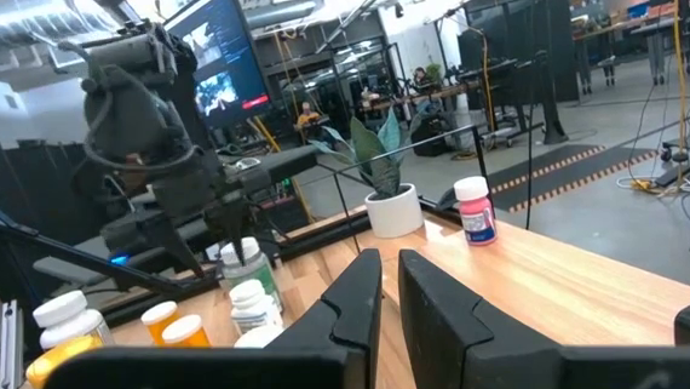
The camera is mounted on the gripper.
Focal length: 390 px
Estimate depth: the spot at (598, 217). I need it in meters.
2.142 m

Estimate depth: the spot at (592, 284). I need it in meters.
0.343 m

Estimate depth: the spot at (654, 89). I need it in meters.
3.954 m

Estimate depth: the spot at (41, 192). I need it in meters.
3.585 m

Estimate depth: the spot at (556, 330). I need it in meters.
0.305 m

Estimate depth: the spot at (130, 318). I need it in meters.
0.708 m

